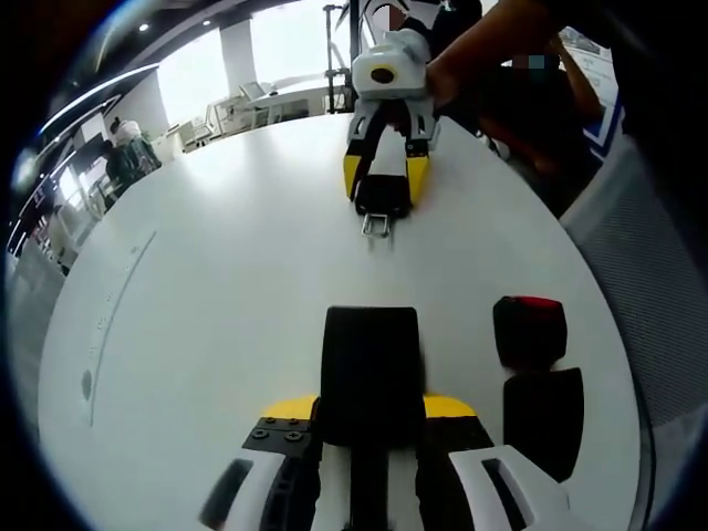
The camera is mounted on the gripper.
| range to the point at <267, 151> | 37.5 cm |
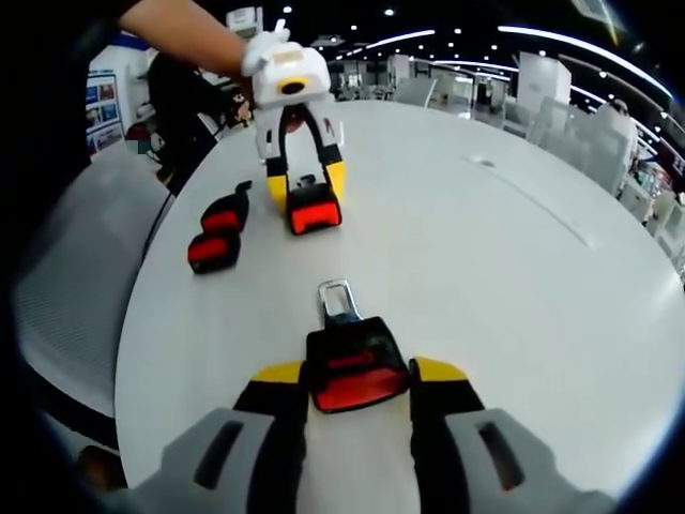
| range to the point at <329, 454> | 8.9 cm |
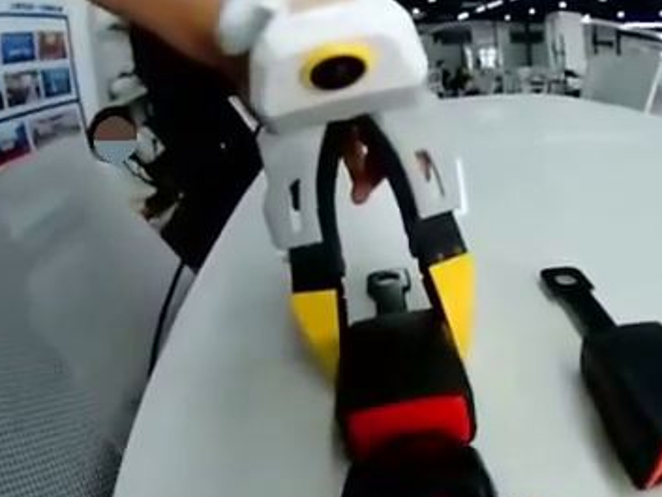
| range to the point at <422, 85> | 15.4 cm |
